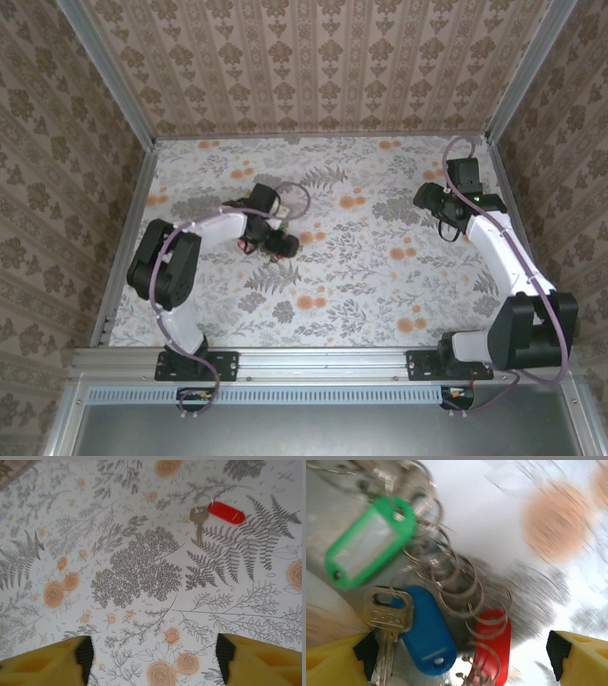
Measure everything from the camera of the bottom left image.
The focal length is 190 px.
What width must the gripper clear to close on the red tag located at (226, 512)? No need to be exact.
2 centimetres wide.
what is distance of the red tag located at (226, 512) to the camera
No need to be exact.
That's 24 centimetres.
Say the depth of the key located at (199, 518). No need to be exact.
About 25 centimetres from the camera.
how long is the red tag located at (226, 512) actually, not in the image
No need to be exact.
It comes to about 5 centimetres.
